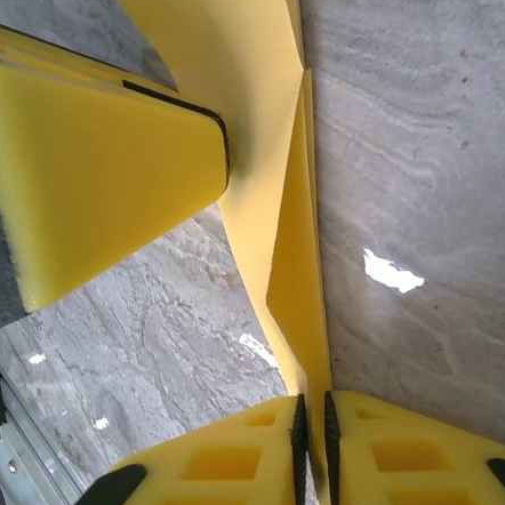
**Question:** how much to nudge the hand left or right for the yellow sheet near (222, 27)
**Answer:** 1.9 centimetres to the left.

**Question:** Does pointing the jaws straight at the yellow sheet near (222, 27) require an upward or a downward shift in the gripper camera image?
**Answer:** Up.

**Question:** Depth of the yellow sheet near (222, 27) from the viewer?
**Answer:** Approx. 8.8 centimetres.

